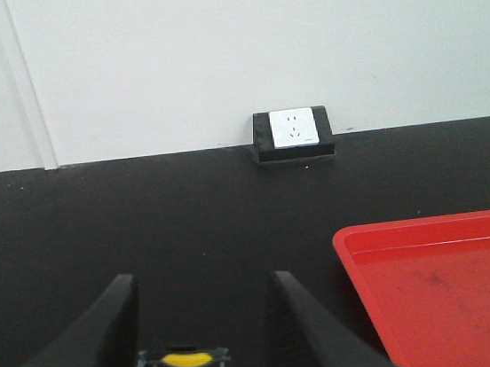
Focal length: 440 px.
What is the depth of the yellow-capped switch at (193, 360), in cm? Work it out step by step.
Real span ≈ 1.2 cm
Opposite edges: (163, 362), (212, 359)
Span in pixels = √((212 - 163)² + (362 - 359)²) = 49 px
Distance from the camera = focal length × real span / span in pixels = 440 × 1.2 / 49 = 10.8 cm
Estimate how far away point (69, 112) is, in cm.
88.7
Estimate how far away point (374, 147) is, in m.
0.861
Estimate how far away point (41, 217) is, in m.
0.767
